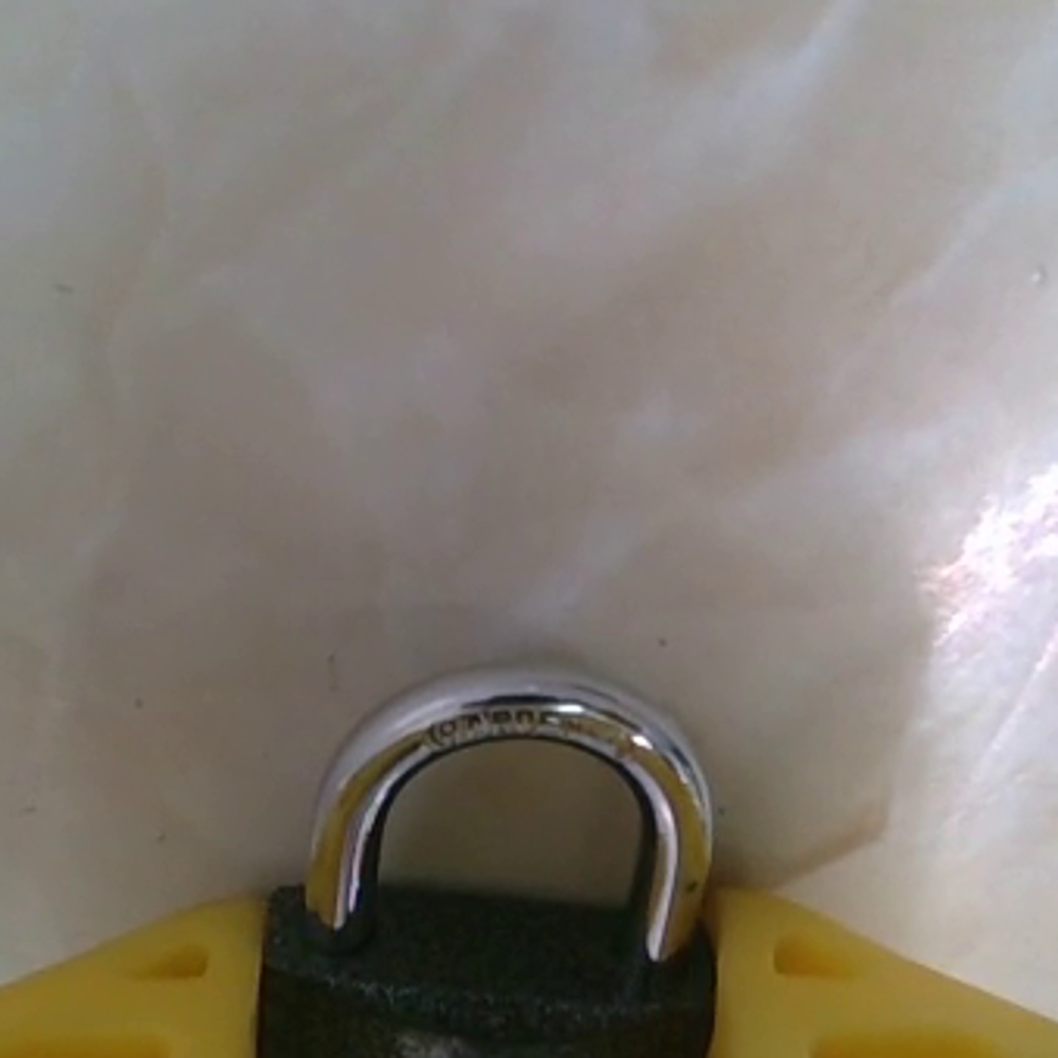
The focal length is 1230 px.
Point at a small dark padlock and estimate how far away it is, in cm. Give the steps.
Location: (475, 1056)
Edge pixels: (263, 965), (713, 965)
Size in pixels = 713 - 263 = 450 px
Real size ≈ 3.0 cm
Depth = focal length * real size / size in pixels = 1230 * 3.0 / 450 = 8.2 cm
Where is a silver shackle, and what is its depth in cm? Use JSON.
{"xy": [482, 706], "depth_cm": 8.0}
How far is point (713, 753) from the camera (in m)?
0.084
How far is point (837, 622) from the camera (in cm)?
8.0
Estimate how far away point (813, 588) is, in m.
0.079
